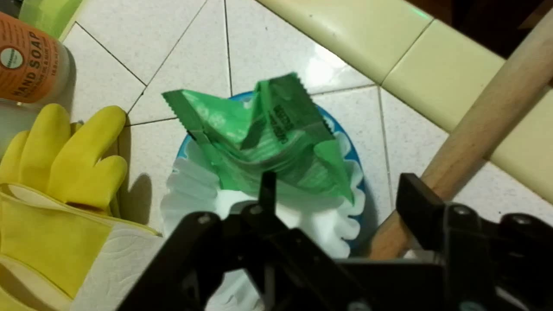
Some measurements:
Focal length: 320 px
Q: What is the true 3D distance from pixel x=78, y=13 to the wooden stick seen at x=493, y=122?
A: 341 millimetres
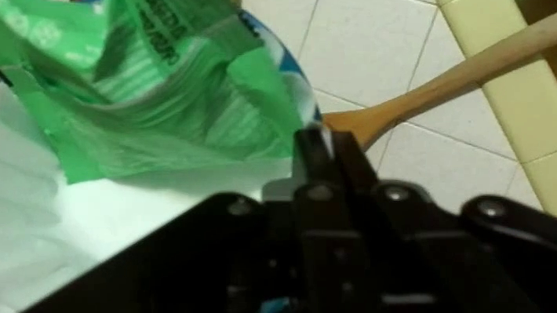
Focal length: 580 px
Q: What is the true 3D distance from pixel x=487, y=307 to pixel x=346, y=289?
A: 20 millimetres
